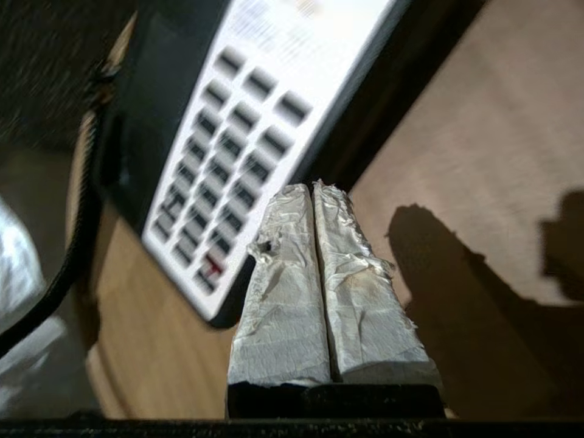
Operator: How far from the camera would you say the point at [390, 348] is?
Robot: Approximately 7.6 cm
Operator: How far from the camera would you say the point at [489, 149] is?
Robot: Approximately 17.1 cm
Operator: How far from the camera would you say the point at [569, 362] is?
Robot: Approximately 15.6 cm
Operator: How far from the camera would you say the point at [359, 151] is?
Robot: Approximately 20.1 cm
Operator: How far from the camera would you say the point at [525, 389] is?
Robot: Approximately 16.3 cm
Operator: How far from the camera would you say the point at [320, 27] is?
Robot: Approximately 15.2 cm
